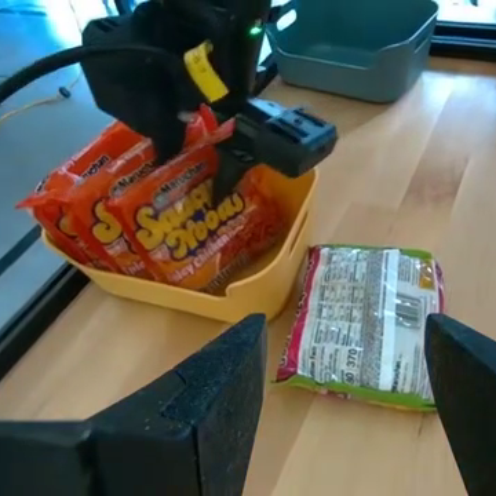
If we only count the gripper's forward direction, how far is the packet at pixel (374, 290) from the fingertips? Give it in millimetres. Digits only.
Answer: 209
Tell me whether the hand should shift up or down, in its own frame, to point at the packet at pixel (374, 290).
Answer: down
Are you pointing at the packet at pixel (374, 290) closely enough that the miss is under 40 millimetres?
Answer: no
